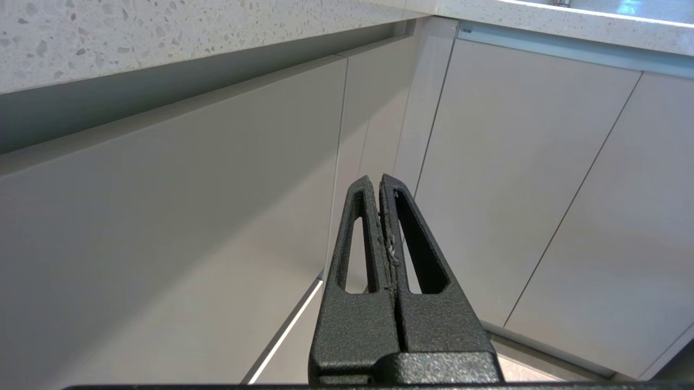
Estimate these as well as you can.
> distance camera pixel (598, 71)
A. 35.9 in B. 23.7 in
B
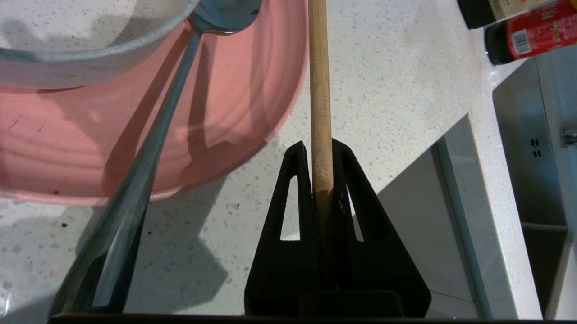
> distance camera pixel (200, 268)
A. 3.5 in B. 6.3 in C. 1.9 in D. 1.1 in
B
